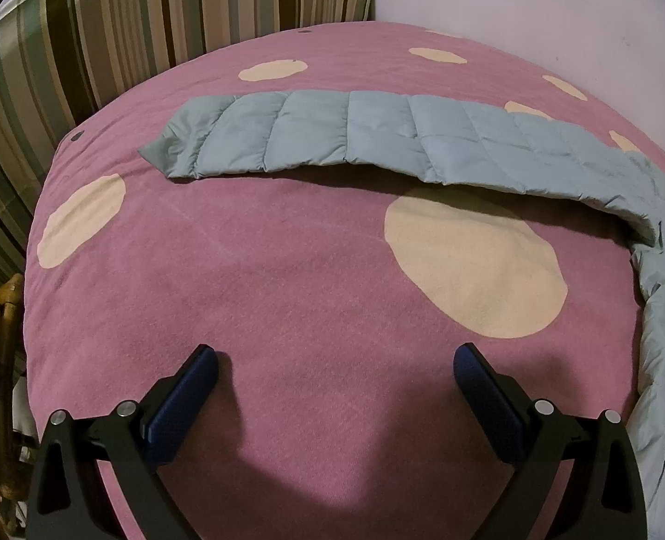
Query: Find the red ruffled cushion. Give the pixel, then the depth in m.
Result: I'd need a view that shows the red ruffled cushion, and this one doesn't.
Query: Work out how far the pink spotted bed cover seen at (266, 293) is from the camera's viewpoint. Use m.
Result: Around 0.125 m.
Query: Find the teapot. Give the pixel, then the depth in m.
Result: I don't see the teapot anywhere in the frame.
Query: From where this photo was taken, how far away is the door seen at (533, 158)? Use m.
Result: I can't answer that: there isn't a door in the photo.
